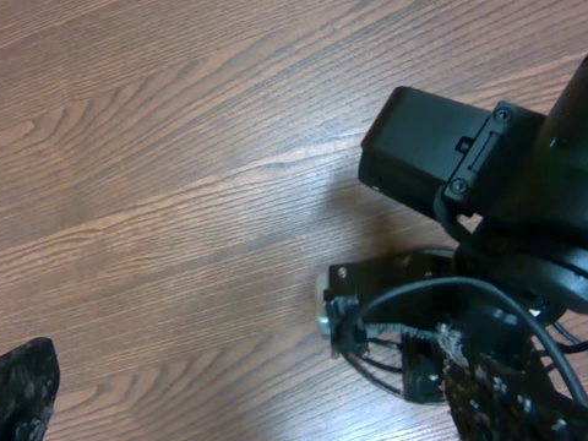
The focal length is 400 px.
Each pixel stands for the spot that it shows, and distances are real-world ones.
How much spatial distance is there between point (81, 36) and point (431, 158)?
1.278ft

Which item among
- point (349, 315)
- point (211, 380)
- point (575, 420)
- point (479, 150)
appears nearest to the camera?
point (575, 420)

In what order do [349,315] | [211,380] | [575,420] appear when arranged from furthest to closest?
[211,380] > [349,315] > [575,420]

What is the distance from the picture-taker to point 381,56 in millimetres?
396

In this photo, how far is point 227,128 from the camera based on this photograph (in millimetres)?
394

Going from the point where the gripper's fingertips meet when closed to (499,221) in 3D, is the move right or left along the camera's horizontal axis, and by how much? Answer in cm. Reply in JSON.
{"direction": "right", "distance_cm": 10.2}

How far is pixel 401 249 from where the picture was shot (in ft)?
1.271

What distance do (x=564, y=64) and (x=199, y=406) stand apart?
0.476 metres

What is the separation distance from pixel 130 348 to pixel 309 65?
334 millimetres

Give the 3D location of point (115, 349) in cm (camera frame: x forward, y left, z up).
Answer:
(38.6, 18.0, -13.1)

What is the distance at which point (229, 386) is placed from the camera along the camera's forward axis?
15.09 inches

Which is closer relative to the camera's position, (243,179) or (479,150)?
(479,150)

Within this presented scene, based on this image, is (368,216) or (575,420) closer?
(575,420)

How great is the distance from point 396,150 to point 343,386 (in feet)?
0.853

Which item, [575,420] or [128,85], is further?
[128,85]

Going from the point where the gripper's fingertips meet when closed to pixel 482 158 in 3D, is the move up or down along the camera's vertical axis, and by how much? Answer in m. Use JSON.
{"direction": "up", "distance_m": 0.063}

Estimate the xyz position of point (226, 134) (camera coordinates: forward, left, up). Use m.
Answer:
(0.394, 0.068, 0.086)

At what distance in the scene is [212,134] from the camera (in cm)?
39.4

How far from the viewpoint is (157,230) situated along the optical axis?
39.0 cm

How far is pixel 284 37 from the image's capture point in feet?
1.305

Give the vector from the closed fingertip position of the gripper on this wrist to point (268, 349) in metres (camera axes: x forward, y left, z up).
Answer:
(0.290, 0.015, -0.091)

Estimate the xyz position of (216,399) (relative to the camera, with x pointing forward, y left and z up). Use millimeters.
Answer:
(383, 76, -176)

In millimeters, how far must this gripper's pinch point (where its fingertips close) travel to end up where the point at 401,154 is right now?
146

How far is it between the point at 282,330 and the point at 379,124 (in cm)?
23.7

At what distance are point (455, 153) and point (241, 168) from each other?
0.764 ft

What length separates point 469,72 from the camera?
1.293 ft

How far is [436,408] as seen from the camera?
381 millimetres
